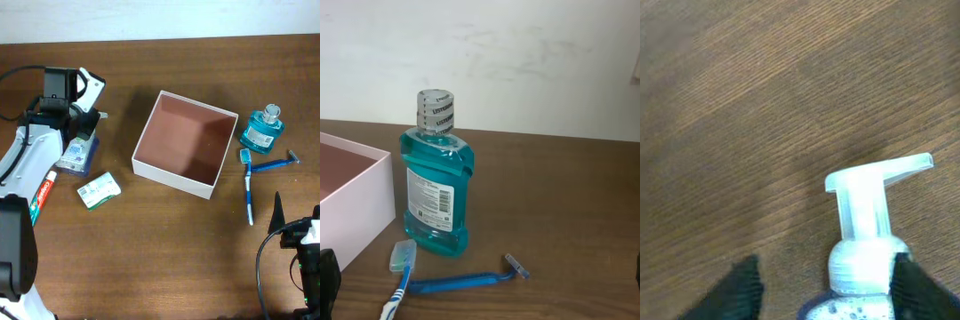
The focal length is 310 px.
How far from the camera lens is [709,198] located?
225 mm

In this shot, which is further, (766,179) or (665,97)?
(665,97)

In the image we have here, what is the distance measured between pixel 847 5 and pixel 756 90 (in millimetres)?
87

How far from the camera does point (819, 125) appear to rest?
203 mm

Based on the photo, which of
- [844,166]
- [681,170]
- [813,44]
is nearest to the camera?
[844,166]

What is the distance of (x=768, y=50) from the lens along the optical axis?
22.6 centimetres

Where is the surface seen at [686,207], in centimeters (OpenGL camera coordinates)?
(-8.2, -3.4, -23.1)

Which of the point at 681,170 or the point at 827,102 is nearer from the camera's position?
the point at 827,102

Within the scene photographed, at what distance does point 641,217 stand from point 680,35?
14.8 cm

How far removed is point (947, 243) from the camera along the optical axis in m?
0.164

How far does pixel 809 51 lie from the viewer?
0.214m

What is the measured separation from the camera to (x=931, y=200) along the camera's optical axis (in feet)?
0.560

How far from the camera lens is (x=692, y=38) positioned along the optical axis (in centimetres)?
25.4

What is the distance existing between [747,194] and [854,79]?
4.18 inches

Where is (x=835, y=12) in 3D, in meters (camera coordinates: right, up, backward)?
(0.025, 0.102, -0.211)

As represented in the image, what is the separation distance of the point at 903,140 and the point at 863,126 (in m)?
0.027

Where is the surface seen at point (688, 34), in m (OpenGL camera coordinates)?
(-0.089, 0.101, -0.256)

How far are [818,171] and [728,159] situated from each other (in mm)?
68

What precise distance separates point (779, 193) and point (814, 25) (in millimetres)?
120

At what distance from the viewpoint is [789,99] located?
0.214m

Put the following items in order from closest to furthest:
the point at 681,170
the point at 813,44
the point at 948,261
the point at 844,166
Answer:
the point at 948,261 → the point at 844,166 → the point at 813,44 → the point at 681,170

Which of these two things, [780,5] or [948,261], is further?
[780,5]

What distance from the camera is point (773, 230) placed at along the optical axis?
0.668 ft
